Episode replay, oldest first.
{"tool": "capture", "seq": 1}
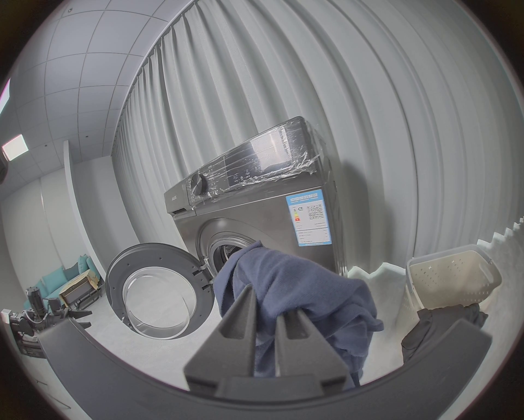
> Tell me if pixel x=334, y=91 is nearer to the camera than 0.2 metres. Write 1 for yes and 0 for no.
0
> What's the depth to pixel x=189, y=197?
approx. 0.412 metres
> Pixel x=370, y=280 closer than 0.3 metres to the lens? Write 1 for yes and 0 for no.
0
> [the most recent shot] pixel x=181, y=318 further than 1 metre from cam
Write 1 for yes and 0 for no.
0
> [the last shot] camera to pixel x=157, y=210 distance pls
approx. 1.691 metres
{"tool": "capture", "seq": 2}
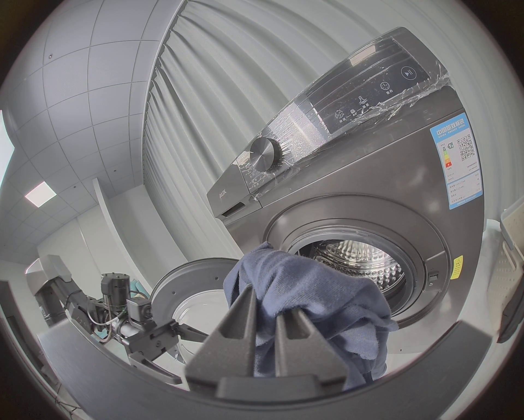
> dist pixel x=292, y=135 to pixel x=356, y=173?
approx. 0.106 metres
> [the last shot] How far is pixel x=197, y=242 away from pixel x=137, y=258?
approx. 2.171 metres
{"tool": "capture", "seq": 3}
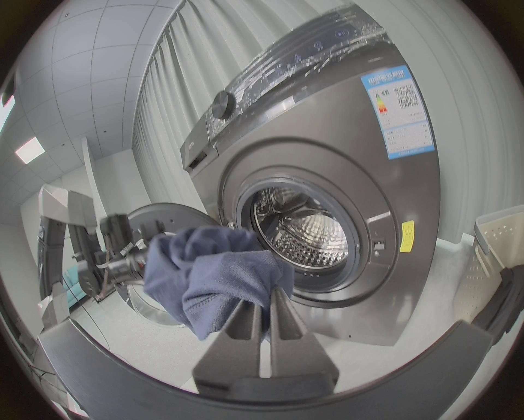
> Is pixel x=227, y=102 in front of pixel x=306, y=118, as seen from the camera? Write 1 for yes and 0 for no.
0
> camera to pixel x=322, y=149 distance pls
approx. 0.190 metres
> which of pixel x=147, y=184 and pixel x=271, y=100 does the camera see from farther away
pixel x=147, y=184
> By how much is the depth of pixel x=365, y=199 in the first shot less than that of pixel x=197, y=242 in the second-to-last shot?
1.618 metres
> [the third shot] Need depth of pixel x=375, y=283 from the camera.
approx. 0.218 metres
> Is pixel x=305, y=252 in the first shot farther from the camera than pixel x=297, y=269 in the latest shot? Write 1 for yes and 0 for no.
0
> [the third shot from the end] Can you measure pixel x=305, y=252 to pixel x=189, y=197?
approx. 0.366 metres
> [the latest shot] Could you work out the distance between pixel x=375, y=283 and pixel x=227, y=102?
approx. 0.451 metres
